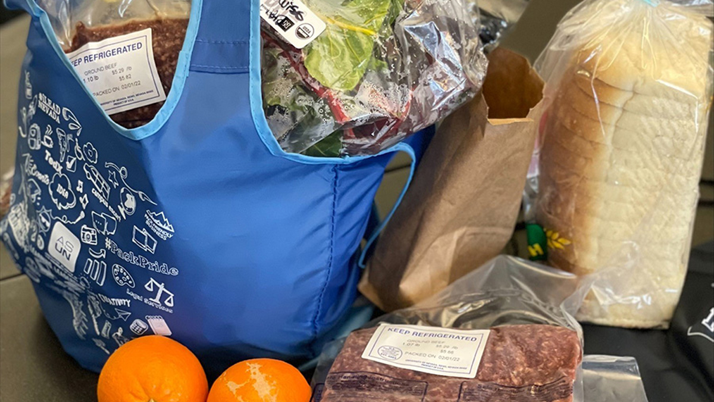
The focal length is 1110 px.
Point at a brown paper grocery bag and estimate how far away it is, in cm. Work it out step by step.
Position in the image: (462, 190)
Edges: (389, 310), (531, 68)
Apparent size = √((531 - 389)² + (310 - 68)²) = 281 px
Actual size ≈ 23.1 cm
Distance = focal length × actual size / apparent size = 1110 × 23.1 / 281 = 91.2 cm
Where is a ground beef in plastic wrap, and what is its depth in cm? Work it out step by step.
Position in the image: (495, 378)
Edges: (317, 391), (581, 359)
Apparent size = √((581 - 317)² + (391 - 359)²) = 266 px
Actual size ≈ 19.3 cm
Distance = focal length × actual size / apparent size = 1110 × 19.3 / 266 = 80.5 cm
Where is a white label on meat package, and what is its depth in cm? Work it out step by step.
Position in the image: (429, 348)
Edges: (368, 344), (482, 352)
Apparent size = √((482 - 368)² + (352 - 344)²) = 114 px
Actual size ≈ 8.6 cm
Distance = focal length × actual size / apparent size = 1110 × 8.6 / 114 = 83.7 cm
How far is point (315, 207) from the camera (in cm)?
82.3
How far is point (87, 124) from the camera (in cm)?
80.7
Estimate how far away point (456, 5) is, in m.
0.85
